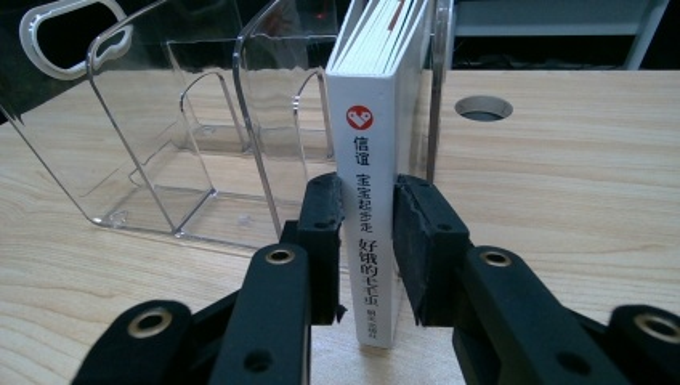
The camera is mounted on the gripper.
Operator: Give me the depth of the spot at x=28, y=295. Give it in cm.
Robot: about 21.5 centimetres
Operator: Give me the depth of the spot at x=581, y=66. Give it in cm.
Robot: about 169.1 centimetres
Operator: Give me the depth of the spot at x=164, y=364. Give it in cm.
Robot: about 4.8 centimetres
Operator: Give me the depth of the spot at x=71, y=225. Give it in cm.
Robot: about 26.1 centimetres
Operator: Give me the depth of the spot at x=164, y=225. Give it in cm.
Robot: about 24.7 centimetres
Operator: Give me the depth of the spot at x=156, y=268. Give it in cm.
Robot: about 21.9 centimetres
